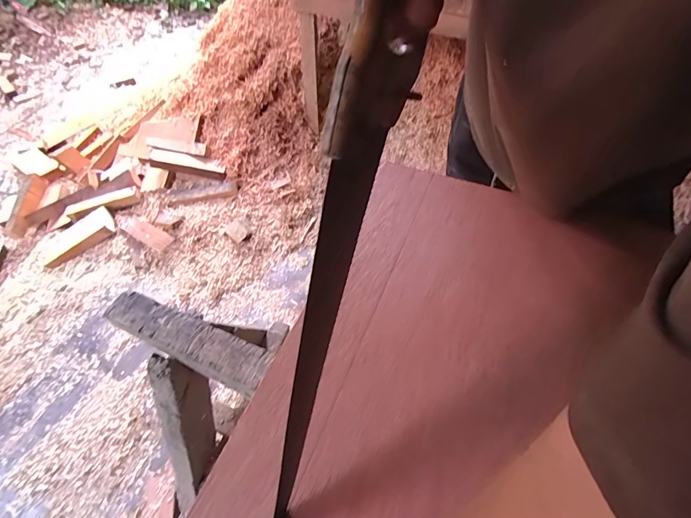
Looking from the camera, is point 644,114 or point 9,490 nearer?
point 644,114

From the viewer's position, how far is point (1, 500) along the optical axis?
1007 millimetres

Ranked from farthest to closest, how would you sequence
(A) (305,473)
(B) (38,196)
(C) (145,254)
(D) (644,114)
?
(B) (38,196)
(C) (145,254)
(A) (305,473)
(D) (644,114)

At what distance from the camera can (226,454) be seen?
0.367 meters

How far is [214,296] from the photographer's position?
1.398m

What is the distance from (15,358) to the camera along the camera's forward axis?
4.029 ft

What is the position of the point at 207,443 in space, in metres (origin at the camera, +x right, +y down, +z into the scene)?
(-0.235, 0.313, 0.658)

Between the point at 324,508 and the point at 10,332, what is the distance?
149.1cm

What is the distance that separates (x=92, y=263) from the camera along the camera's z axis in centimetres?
150.1

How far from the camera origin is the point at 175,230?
155.3 cm

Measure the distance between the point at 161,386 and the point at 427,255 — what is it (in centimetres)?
39.9

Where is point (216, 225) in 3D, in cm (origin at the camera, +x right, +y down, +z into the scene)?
(-51.9, -13.6, 156.1)

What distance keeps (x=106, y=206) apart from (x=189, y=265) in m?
0.457

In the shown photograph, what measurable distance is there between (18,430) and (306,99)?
1.514m

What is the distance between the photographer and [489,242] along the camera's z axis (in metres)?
0.507

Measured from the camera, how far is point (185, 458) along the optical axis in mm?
600

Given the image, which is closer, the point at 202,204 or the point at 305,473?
the point at 305,473

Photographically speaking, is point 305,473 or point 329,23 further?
point 329,23

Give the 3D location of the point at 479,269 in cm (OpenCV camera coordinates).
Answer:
(16.7, 1.3, 48.2)

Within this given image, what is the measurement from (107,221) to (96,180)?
29.9 centimetres

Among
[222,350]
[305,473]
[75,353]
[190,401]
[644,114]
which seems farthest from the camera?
[75,353]

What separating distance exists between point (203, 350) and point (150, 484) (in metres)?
0.802

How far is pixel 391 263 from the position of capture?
49.1 centimetres
